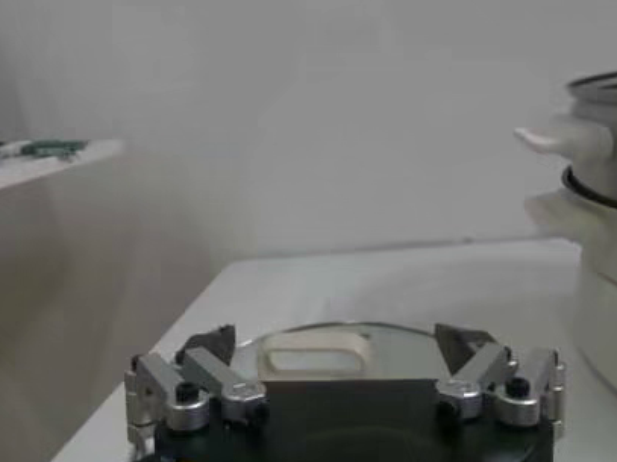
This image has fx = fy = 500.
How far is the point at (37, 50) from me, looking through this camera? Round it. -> 0.73 metres
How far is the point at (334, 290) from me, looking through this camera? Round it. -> 0.60 metres
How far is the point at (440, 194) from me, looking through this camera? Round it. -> 0.68 metres
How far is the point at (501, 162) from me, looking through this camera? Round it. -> 0.66 metres
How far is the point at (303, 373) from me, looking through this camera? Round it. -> 0.38 metres
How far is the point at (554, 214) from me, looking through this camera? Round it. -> 0.36 metres
